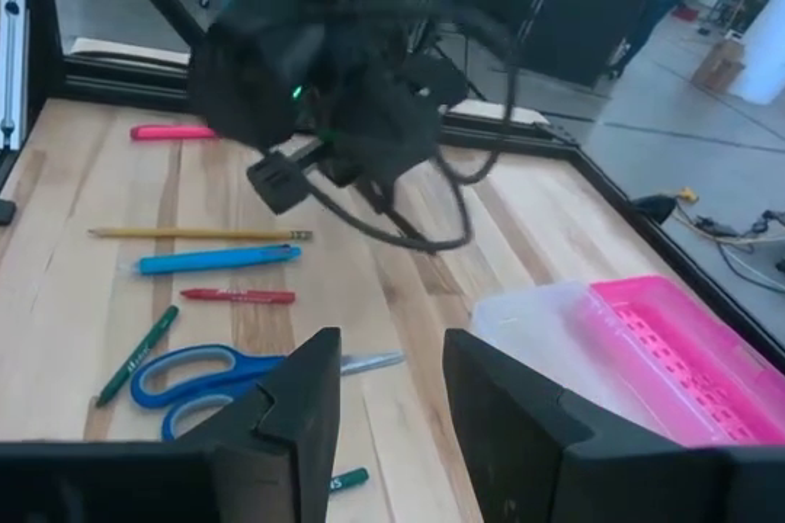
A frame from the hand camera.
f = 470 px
required lateral move for the blue pen near x=220, y=260 = left
the blue pen near x=220, y=260 camera depth = 38.9 cm
end effector tip to the yellow pencil near x=196, y=233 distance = 34.1 cm
